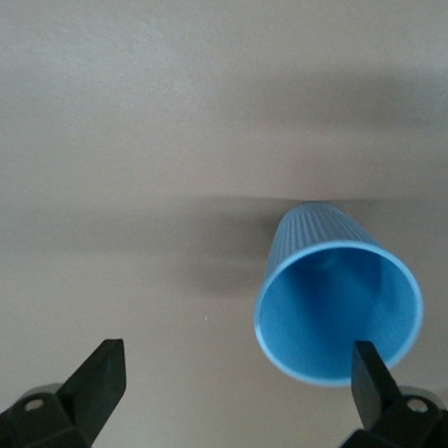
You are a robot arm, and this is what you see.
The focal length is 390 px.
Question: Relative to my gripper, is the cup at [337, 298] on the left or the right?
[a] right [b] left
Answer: a

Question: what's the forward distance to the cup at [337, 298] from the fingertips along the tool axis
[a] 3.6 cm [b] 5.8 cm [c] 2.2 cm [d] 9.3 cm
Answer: d

